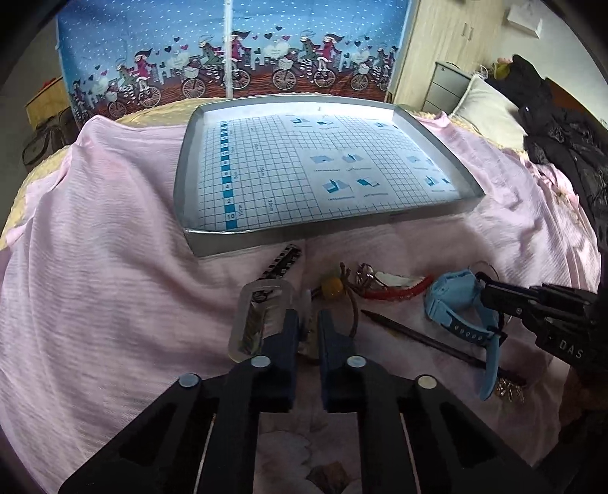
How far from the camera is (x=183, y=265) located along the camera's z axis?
0.534 feet

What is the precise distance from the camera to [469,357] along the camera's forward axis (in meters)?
0.132

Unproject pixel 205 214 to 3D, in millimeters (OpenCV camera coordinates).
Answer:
(-93, -39, 202)

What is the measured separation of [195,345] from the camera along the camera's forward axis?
131 mm

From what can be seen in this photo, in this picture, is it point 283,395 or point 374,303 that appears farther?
point 374,303

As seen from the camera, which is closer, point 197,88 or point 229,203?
point 229,203

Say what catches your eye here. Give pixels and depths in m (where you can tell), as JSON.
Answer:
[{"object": "red bracelet", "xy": [395, 291]}, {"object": "pink bedsheet", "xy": [114, 266], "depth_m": 0.138}, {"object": "grey tray", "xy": [437, 213], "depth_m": 0.223}, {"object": "blue-gridded paper liner", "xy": [285, 171], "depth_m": 0.240}, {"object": "dark stick", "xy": [418, 334], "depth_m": 0.144}, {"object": "clear hair clip", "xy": [262, 319]}]

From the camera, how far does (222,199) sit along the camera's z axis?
213 mm

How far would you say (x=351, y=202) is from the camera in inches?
9.03

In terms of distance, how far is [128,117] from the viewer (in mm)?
273

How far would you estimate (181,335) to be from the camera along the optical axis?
0.430 feet

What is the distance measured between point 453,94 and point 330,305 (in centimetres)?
129.1

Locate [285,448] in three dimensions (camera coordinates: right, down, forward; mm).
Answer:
(-10, 96, 87)

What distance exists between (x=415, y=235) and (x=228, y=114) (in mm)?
305

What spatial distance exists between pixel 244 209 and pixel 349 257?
0.345 ft

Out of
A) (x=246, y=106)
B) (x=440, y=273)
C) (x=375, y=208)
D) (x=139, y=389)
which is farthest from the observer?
(x=246, y=106)

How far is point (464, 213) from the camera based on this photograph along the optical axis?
0.245 meters

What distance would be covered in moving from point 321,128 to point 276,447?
1.168 ft
